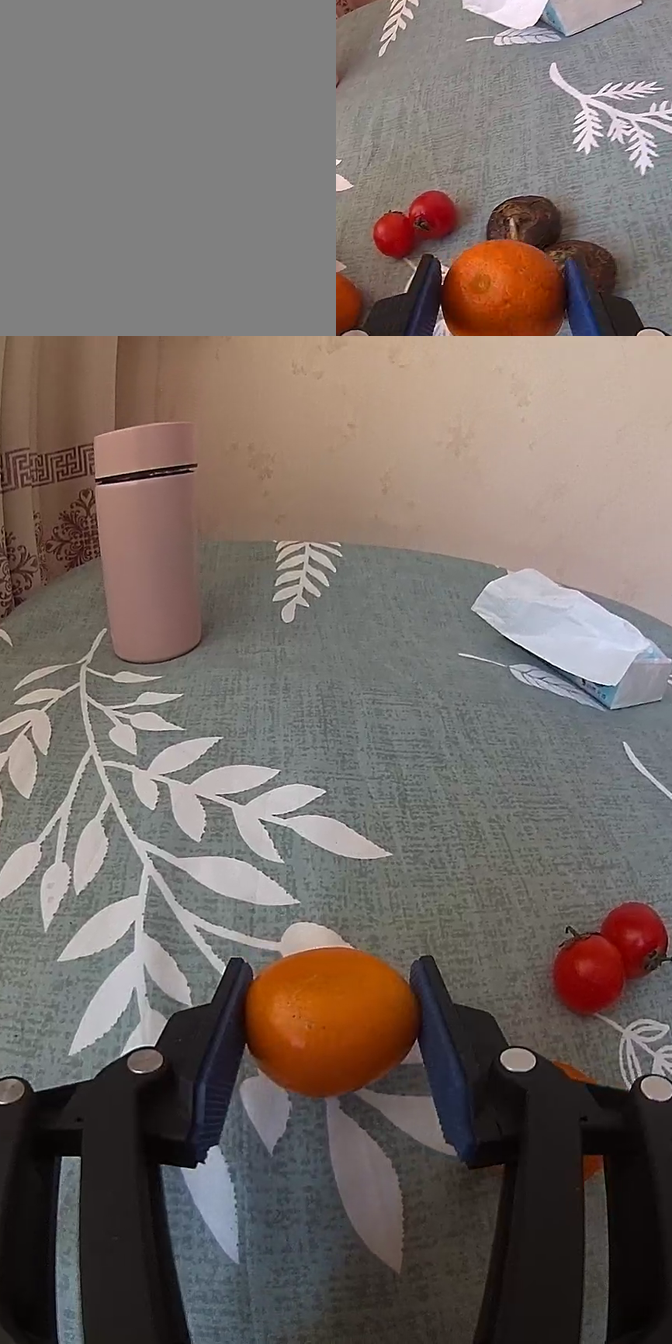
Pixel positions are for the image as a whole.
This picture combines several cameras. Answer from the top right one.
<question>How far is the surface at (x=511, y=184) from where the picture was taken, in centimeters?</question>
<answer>roughly 24.7 centimeters</answer>
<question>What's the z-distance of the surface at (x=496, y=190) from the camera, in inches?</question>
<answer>roughly 9.8 inches</answer>
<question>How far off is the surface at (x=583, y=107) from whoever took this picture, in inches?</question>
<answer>roughly 10.8 inches</answer>
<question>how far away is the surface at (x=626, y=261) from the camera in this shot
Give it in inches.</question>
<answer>roughly 7.3 inches</answer>
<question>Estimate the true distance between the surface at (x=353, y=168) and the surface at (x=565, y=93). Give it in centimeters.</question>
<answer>roughly 18.6 centimeters</answer>
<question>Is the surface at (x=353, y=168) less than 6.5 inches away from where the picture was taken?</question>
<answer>no</answer>
